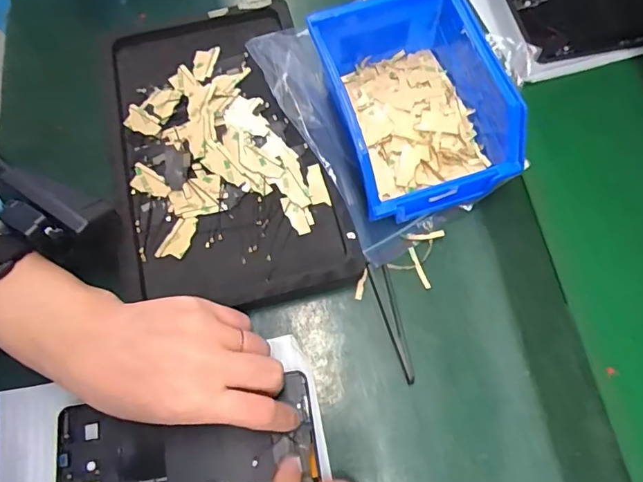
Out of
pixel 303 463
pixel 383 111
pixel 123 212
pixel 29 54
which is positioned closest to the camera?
pixel 303 463

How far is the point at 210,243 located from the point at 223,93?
4.98 inches

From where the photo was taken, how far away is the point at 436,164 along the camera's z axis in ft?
1.142

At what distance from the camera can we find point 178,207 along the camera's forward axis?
354mm

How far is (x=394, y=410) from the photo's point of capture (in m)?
0.311

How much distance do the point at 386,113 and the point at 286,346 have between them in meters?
0.181

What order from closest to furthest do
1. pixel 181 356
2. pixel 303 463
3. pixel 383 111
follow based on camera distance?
pixel 181 356 → pixel 303 463 → pixel 383 111

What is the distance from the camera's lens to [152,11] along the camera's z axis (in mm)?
487

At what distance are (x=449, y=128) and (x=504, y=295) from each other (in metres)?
0.122

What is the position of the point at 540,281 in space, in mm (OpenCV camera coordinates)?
(147, 27, 339)

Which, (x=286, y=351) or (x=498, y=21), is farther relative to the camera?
(x=498, y=21)

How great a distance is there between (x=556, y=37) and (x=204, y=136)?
12.25 inches

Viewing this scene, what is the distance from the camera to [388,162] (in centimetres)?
35.8

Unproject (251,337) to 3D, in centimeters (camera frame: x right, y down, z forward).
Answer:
(-4.0, 5.6, 28.7)

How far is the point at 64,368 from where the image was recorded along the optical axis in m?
0.264

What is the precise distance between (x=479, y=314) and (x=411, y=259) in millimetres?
57

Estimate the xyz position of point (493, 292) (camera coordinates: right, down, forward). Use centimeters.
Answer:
(11.5, 3.4, 33.5)

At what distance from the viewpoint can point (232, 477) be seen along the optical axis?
0.297m

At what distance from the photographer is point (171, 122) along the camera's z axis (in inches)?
15.14

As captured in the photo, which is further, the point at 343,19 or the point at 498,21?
the point at 498,21

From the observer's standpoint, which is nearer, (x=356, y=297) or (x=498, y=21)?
(x=356, y=297)

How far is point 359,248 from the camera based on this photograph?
33.1 centimetres

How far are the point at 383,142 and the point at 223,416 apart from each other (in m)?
0.212
